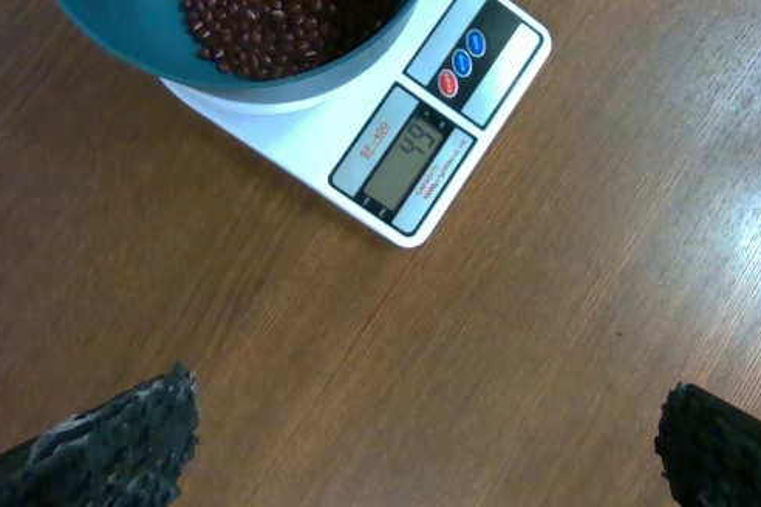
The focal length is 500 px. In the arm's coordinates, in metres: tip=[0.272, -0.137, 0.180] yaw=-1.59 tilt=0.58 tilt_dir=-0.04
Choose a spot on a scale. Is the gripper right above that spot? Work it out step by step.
Scale: at (382, 146)
Where the gripper would land: (429, 331)
Offset right in the picture ≈ -0.027 m
Offset up in the picture ≈ 0.102 m
Picture right, in the arm's axes = (cos(yaw), sin(yaw)) = (cos(-1.59), sin(-1.59)) = (-0.019, -1.000)
Picture up, in the arm's axes = (-sin(yaw), cos(yaw)) = (1.000, -0.019)
Move = offset right × picture right + offset up × picture up = -0.027 × (-0.019, -1.000) + 0.102 × (1.000, -0.019) = (0.103, 0.025) m
Target = tip + move = (0.272, -0.137) + (0.103, 0.025) = (0.375, -0.112) m
Length of the move = √(0.103² + 0.025²) = 0.106 m
Lined up (within 0.02 m)? 0.106 ≥ 0.02, so no
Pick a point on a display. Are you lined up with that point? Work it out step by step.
Display: at (421, 138)
Where the gripper would land: (429, 331)
Offset right in the picture ≈ -0.006 m
Offset up in the picture ≈ 0.107 m
Picture right, in the arm's axes = (cos(yaw), sin(yaw)) = (cos(-1.59), sin(-1.59)) = (-0.019, -1.000)
Picture up, in the arm's axes = (-sin(yaw), cos(yaw)) = (1.000, -0.019)
Move = offset right × picture right + offset up × picture up = -0.006 × (-0.019, -1.000) + 0.107 × (1.000, -0.019) = (0.107, 0.004) m
Target = tip + move = (0.272, -0.137) + (0.107, 0.004) = (0.379, -0.133) m
Length of the move = √(0.107² + 0.004²) = 0.107 m
Lined up (within 0.02 m)? 0.107 ≥ 0.02, so no
